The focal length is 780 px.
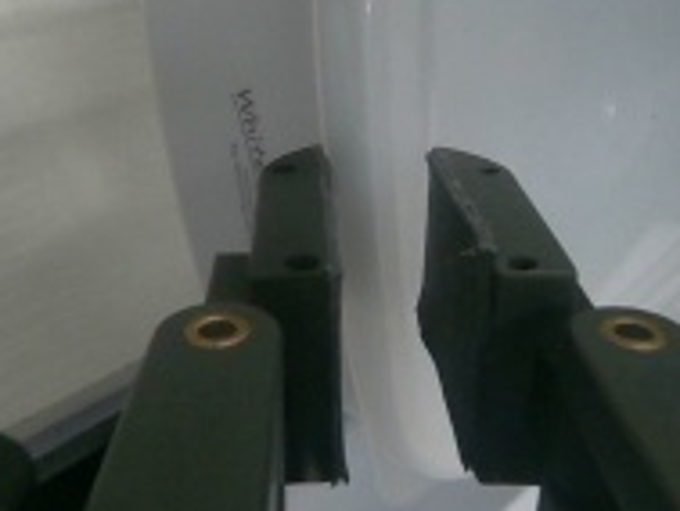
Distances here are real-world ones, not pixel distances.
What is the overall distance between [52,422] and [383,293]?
73 mm

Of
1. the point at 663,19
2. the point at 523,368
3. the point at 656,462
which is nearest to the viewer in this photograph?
the point at 656,462

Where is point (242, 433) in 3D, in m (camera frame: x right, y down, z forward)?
(-0.008, 0.014, 0.063)

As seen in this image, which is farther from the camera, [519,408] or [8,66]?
[8,66]

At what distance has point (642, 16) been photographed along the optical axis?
0.17 m

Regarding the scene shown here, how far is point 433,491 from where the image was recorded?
0.605 feet

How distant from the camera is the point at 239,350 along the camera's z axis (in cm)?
7.3

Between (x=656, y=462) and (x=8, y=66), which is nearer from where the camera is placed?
(x=656, y=462)

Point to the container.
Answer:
[534,34]

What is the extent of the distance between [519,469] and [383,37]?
0.06 metres

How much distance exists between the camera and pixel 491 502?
18.8 cm

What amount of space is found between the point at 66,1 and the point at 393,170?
0.15 metres

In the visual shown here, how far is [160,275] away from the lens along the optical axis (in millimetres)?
175

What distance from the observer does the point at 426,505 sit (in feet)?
0.59

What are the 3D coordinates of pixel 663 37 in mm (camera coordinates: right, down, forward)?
(71, -48, 171)

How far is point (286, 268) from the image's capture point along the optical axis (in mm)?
84

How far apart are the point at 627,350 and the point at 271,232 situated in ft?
0.13

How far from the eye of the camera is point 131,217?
18.2 centimetres
